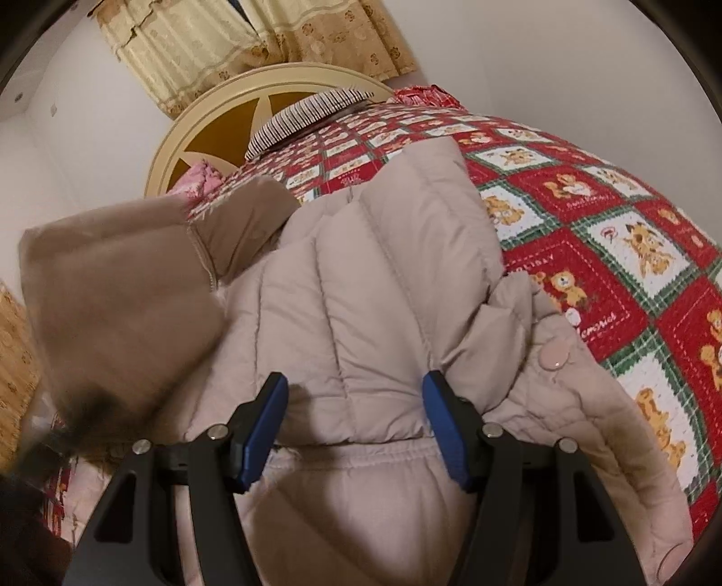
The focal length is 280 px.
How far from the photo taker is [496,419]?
94mm

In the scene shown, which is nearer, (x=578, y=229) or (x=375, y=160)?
(x=578, y=229)

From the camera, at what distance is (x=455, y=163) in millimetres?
144

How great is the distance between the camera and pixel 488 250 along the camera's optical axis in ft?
0.380

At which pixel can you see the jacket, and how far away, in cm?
[361, 289], 13.9 cm

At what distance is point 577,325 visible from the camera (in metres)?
0.103

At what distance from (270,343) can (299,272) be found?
0.160 ft

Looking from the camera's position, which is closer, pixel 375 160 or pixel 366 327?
pixel 366 327

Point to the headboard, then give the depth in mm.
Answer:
(217, 122), 1209 mm

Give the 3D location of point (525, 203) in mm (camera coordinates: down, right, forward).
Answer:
(-82, 139, 178)

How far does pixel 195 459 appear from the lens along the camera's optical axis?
0.058 metres

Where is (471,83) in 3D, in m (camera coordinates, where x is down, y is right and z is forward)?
(-1.406, 0.750, 1.181)

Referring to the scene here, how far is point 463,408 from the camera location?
0.276 feet

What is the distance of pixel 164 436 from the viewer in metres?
0.124

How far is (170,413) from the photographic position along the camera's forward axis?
0.133m

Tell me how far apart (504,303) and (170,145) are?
1933 millimetres

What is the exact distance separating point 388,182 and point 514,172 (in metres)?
0.162

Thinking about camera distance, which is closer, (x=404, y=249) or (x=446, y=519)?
(x=446, y=519)

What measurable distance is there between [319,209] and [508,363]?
0.224 metres
